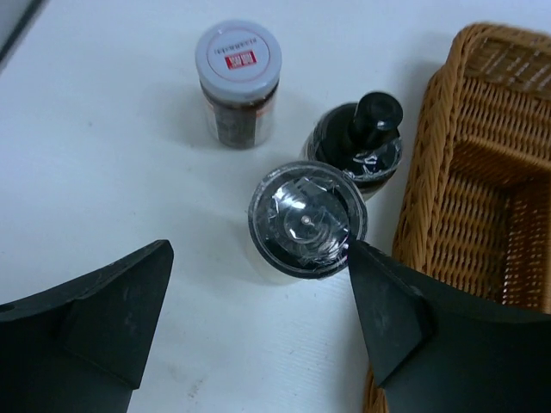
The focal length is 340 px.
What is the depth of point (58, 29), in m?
0.34
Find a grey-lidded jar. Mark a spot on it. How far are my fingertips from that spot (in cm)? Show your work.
Where the fingertips would meet: at (258, 248), depth ~ 14.9 cm
Grey-lidded jar: at (238, 55), depth ~ 23.5 cm
Ahead = object depth - fingertip depth = 23.5 - 14.9 = 8.6 cm
Right of the fingertips ~ -1.7 cm
Down from the fingertips ~ -12.6 cm
Total distance = sqrt(ahead**2 + right**2 + down**2) = sqrt(8.6**2 + (-1.7)**2 + (-12.6)**2) = 15.3 cm
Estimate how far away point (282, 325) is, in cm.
28.5
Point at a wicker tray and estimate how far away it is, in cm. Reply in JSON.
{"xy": [473, 230], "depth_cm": 30.9}
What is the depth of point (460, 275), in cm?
29.7
